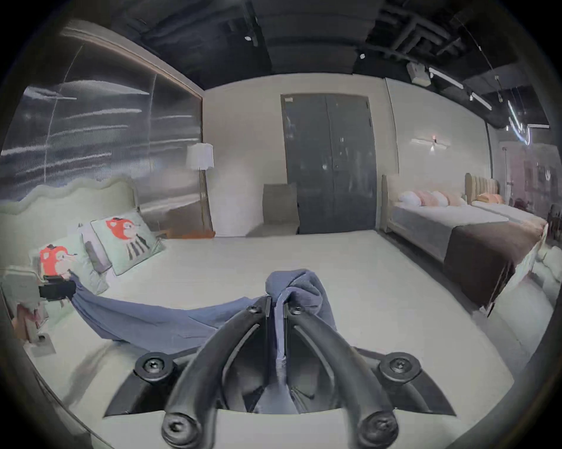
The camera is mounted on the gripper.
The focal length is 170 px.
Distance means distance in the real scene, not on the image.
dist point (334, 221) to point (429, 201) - 154.7cm
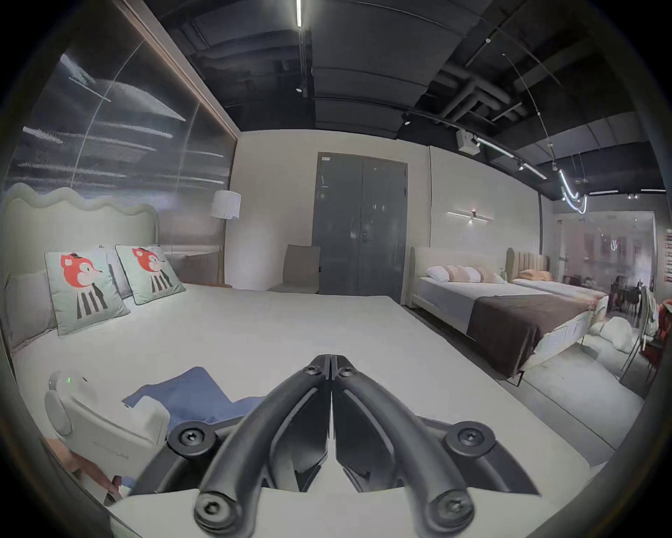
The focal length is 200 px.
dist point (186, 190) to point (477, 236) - 449.2cm
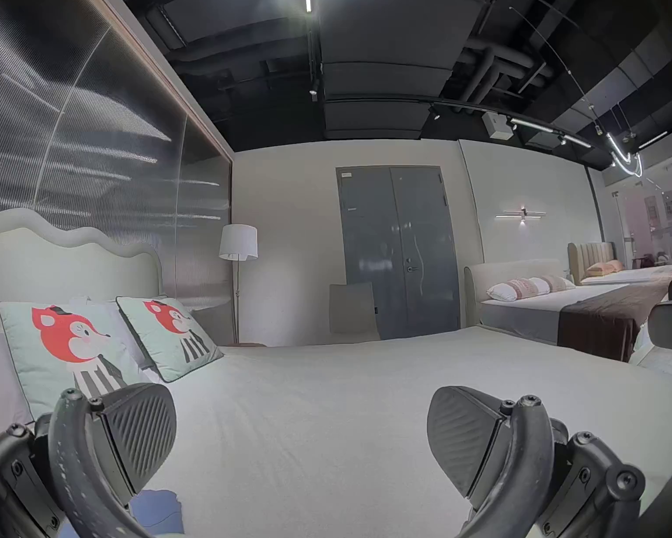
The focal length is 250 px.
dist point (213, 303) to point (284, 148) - 217.9cm
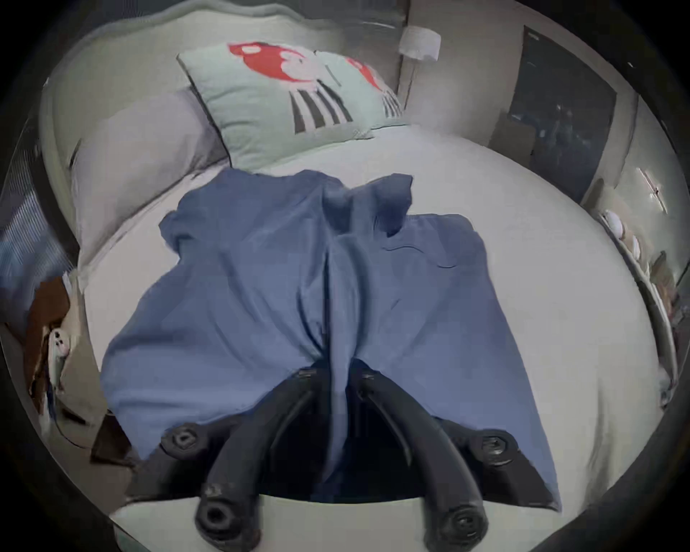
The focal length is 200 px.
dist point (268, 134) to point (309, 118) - 9.1cm
